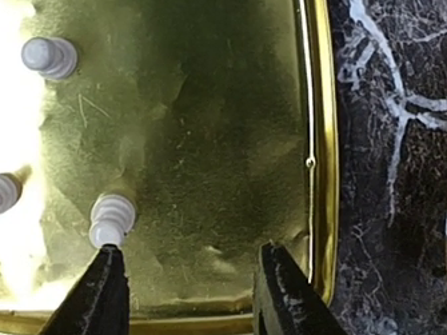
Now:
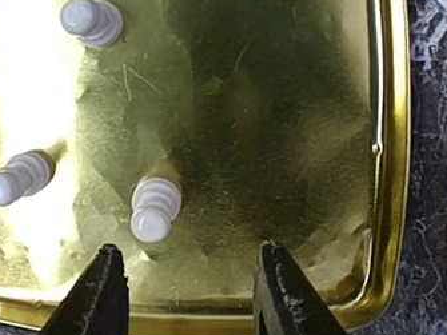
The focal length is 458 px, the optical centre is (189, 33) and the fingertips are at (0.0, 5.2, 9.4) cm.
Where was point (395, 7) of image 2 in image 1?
[321, 35]
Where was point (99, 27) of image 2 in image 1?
[55, 62]
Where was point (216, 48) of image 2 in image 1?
[160, 78]
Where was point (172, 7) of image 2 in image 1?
[120, 42]
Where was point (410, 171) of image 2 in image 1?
[341, 182]
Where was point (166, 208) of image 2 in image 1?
[120, 221]
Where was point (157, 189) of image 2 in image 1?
[113, 204]
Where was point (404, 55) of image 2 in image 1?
[331, 78]
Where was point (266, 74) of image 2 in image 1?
[205, 99]
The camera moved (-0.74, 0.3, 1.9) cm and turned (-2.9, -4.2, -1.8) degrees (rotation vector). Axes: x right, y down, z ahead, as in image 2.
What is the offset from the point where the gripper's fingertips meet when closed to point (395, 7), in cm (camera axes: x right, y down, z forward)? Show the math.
Match in image 1: (321, 35)
Lens distortion: too large to triangulate
Estimated depth ≈ 14.2 cm
Right of the camera ≈ 6.9 cm
Down from the camera ≈ -0.9 cm
Offset = (right, down, depth) - fingertips = (6.9, -0.9, 14.2) - (0.0, 5.2, 9.4) = (6.9, -6.1, 4.8) cm
Would closing now pinch that exact spot? no
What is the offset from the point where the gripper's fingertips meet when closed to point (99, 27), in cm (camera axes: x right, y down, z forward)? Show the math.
Match in image 1: (55, 62)
Lens distortion: small
Corrected for the turn = (55, 62) rotated by (2.9, 4.2, 1.8) degrees = (90, 35)
Parallax in x = 90 - 99 = -9 px, too small to triangulate
Estimated depth ≈ 13.6 cm
Right of the camera = (x - centre x) × depth / focal length = (99 - 189) × 13.6 / 458 = -2.7 cm
Down from the camera = (y - centre y) × depth / focal length = (27 - 33) × 13.6 / 458 = -0.2 cm
Offset = (right, down, depth) - fingertips = (-2.7, -0.2, 13.6) - (0.0, 5.2, 9.4) = (-2.7, -5.4, 4.2) cm
Would closing now pinch that exact spot? no
